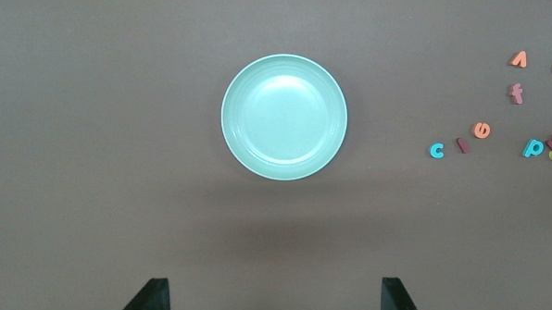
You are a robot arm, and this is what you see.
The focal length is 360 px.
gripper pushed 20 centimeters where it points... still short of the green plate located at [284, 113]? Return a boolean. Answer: true
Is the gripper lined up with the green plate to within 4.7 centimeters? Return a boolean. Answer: false
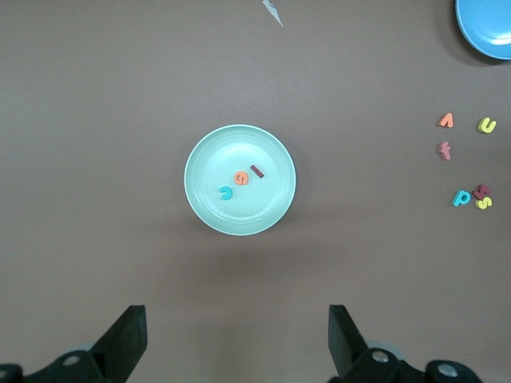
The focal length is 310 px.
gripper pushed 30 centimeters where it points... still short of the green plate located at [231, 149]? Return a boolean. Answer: true
